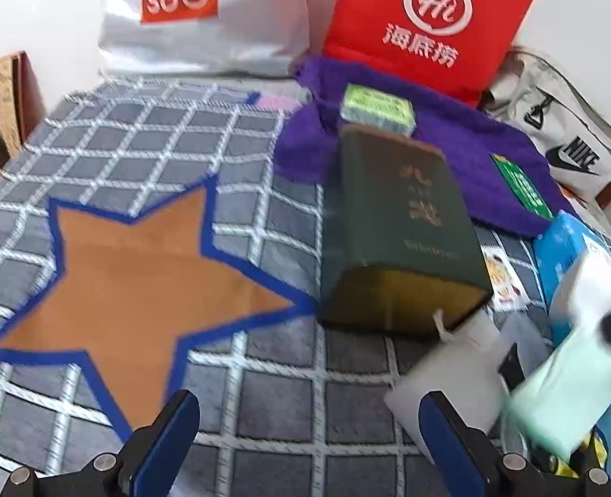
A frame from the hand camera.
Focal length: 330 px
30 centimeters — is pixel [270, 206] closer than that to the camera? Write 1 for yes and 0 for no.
1
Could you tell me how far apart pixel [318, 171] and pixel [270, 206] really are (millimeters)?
50 millimeters.
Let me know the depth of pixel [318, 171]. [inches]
9.4 inches.
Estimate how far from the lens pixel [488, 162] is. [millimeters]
364 millimeters.
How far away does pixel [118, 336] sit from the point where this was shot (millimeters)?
144 millimeters.
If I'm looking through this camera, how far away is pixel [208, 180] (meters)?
0.226 meters.
